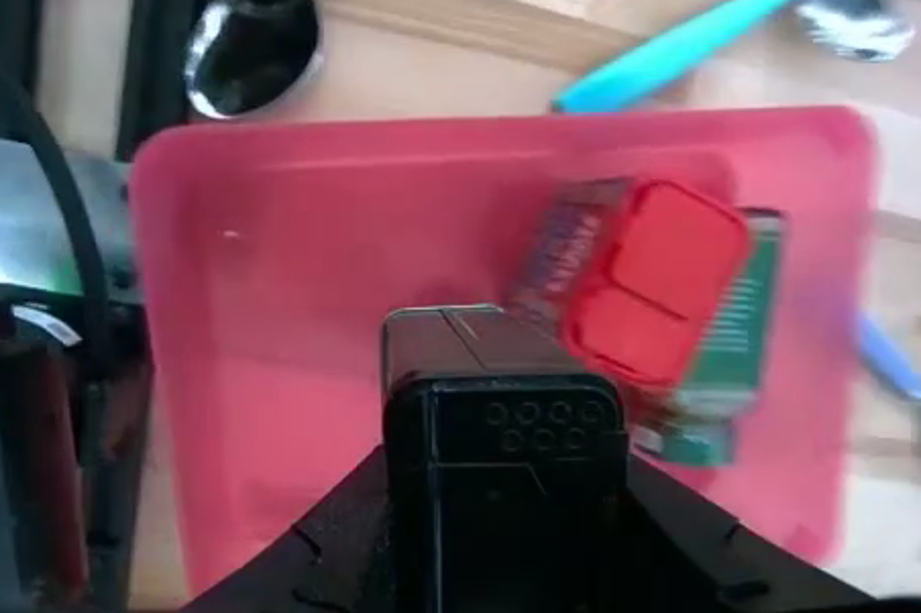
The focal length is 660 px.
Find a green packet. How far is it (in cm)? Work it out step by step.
Position in the image: (687, 438)
Opposite edges: (674, 463), (781, 248)
Size in the image = √((781 − 674)² + (463 − 248)²) = 240 px
True size ≈ 9.7 cm
Distance = focal length × true size ÷ size in the image = 660 × 9.7 ÷ 240 = 26.7 cm
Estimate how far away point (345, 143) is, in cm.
26.4
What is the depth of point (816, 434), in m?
0.268
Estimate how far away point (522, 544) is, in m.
0.084
